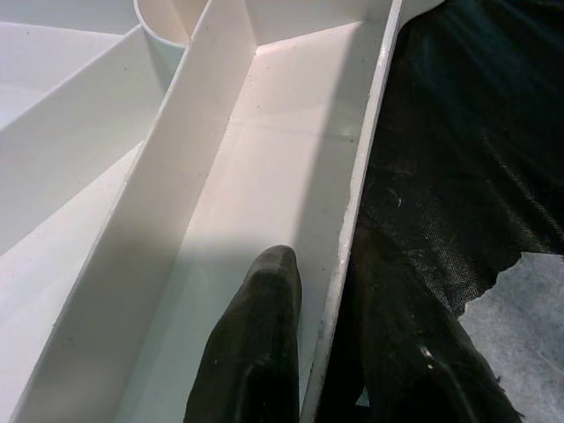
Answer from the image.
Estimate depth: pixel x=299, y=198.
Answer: 13.3 cm
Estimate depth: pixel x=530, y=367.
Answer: 8.5 cm
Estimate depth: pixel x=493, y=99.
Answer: 12.4 cm
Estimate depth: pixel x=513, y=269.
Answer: 9.7 cm
